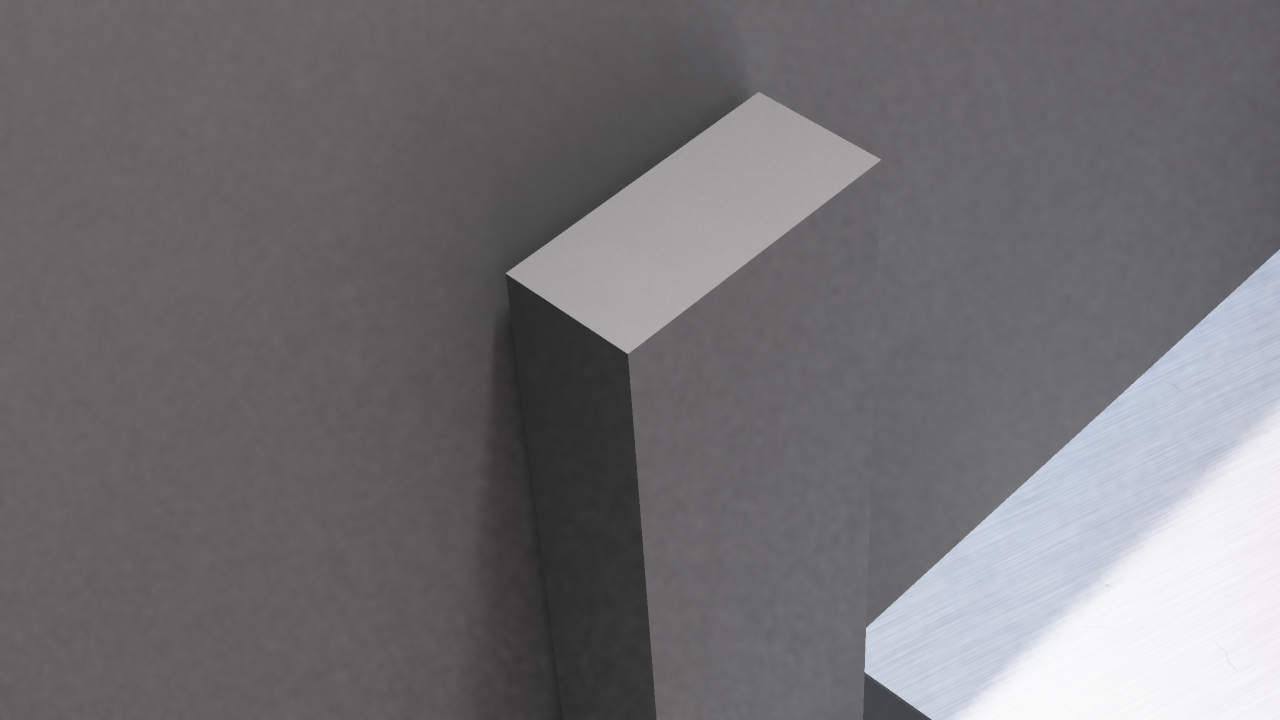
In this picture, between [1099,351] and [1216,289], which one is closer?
[1099,351]

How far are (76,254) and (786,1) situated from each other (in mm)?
130

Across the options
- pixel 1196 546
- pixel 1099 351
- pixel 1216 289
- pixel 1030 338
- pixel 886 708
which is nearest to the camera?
pixel 1030 338

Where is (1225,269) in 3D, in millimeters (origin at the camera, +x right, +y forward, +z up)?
(142, 549, 22)

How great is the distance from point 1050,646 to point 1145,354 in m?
0.117

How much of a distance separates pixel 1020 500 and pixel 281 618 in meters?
0.366

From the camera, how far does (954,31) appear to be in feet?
1.296

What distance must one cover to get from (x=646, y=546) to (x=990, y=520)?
0.324 meters

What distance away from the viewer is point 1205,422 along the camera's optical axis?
2.223 feet

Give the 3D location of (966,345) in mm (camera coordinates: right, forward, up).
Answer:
(67, 461, 3)

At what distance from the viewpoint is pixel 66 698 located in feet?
1.001

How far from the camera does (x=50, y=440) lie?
0.279m

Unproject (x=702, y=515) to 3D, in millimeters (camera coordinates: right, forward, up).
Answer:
(10, 356, -24)

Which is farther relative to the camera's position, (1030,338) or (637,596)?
(1030,338)

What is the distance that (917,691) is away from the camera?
2.015 ft

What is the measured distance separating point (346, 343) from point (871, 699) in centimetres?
32.0

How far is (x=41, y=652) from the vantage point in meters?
0.297

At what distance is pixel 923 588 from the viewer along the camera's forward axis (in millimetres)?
639

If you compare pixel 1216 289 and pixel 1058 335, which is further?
pixel 1216 289

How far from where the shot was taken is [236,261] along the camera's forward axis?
0.288 m

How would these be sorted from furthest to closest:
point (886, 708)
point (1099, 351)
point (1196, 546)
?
point (1196, 546), point (886, 708), point (1099, 351)

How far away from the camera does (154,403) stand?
28.9cm

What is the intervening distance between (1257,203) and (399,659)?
0.901ft
